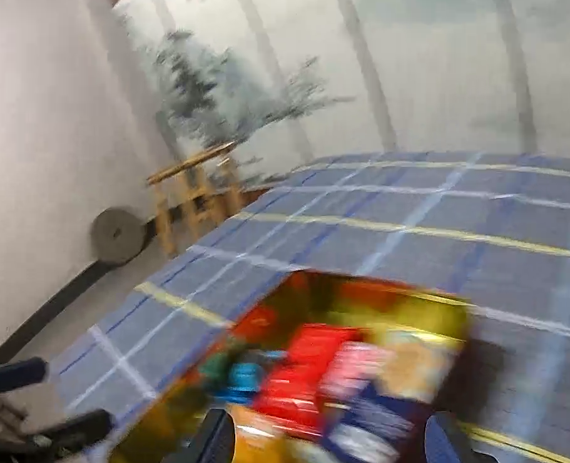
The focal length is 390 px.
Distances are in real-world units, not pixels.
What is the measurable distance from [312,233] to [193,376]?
29.3cm

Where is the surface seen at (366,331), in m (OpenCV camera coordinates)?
(0.068, 0.082, 0.308)

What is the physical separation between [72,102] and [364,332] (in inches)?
127.45

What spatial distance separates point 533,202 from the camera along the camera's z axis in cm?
40.5

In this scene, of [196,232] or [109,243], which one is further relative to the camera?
[109,243]

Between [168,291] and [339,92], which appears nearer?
[168,291]

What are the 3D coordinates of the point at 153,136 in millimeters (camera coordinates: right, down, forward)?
(-1157, -875, 3222)

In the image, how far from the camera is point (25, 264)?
2.587m

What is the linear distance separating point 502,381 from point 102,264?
3.302 metres

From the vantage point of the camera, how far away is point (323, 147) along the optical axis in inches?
63.29

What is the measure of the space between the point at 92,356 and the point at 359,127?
121.9cm

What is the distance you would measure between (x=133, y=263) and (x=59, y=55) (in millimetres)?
1914

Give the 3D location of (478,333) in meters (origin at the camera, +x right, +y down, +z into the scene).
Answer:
(0.150, 0.074, 0.263)

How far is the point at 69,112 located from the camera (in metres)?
2.703

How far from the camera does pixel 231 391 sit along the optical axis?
0.938ft

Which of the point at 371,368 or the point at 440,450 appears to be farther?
the point at 371,368

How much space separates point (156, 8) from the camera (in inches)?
68.63

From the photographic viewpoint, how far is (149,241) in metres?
3.254

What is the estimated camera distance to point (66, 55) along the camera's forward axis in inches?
101.80

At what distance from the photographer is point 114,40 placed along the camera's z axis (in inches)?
111.04

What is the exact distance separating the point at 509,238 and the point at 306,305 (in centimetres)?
22.4

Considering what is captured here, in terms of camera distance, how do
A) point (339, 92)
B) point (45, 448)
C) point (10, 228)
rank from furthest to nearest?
point (10, 228) > point (339, 92) > point (45, 448)

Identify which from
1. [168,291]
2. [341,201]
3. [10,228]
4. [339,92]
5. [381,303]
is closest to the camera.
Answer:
[381,303]
